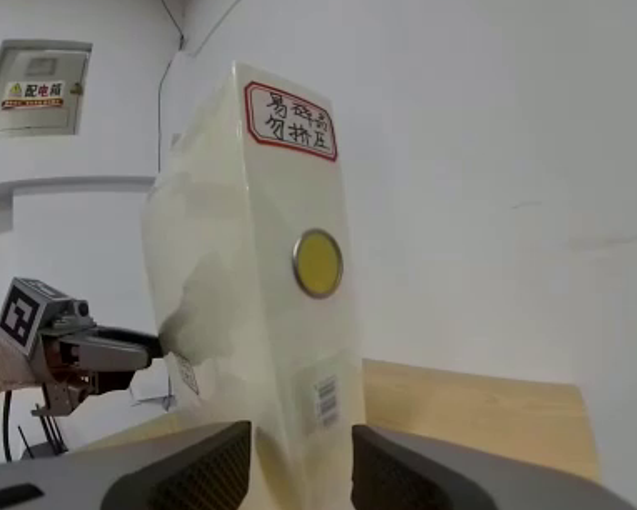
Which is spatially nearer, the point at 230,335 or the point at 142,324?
the point at 230,335

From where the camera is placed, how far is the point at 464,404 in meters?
0.326

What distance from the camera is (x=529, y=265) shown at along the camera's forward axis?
34.6 cm

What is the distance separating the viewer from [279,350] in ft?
0.314

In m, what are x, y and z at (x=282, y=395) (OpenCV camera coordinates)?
(-0.015, 0.059, 0.094)

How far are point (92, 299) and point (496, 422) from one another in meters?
1.202

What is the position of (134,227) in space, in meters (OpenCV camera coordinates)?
(-0.731, -0.132, 0.874)

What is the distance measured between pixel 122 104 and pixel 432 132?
1195 mm

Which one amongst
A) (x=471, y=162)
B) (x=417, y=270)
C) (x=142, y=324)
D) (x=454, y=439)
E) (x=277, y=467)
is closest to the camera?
(x=277, y=467)

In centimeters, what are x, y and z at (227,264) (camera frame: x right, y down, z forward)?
(-3.9, 0.3, 10.5)

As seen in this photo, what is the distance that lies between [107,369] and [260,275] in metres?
0.232

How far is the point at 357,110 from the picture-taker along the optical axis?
520 millimetres

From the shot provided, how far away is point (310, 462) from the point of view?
94 mm

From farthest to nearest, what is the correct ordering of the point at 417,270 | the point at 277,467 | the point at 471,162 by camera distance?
the point at 417,270, the point at 471,162, the point at 277,467

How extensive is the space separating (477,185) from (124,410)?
134.2 cm

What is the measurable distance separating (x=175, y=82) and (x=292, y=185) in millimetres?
1291

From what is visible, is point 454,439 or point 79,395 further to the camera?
point 454,439

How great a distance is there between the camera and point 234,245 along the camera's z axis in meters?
0.102

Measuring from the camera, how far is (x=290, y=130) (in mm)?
107

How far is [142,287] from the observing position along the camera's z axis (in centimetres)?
86.8

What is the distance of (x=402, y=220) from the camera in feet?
1.580

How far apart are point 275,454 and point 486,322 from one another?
17.03 inches
